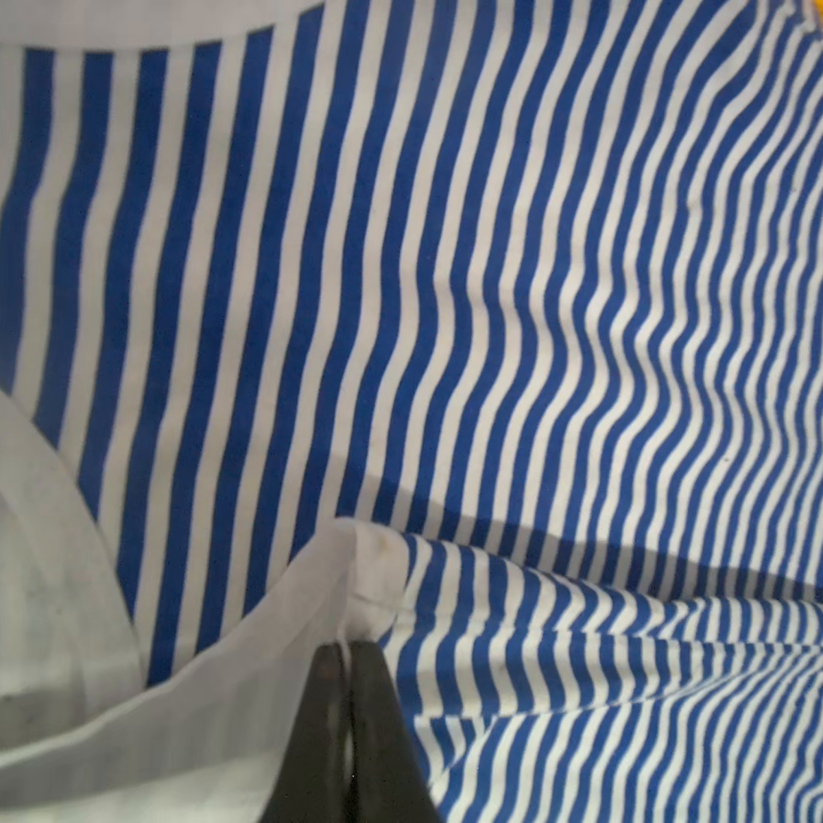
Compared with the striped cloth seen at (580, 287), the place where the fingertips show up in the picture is lower.
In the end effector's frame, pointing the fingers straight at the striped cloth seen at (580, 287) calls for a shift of 6.2 centimeters right and 5.9 centimeters up.
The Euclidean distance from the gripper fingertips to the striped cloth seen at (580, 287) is 10.6 centimeters.
